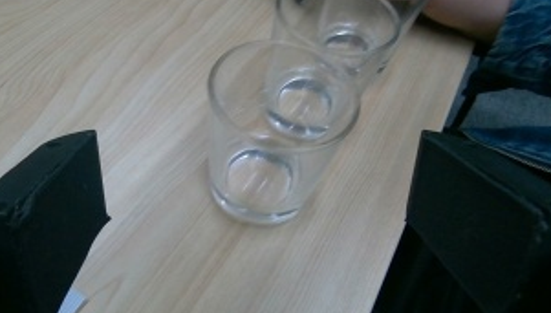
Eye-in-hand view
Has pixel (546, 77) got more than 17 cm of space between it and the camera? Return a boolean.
true
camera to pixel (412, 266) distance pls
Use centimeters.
~24.1 cm
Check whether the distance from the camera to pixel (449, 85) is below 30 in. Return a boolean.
true
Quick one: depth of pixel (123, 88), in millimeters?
~286 mm
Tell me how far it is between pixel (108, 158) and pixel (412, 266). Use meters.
~0.199 m
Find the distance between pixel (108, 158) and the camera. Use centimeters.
~24.9 cm
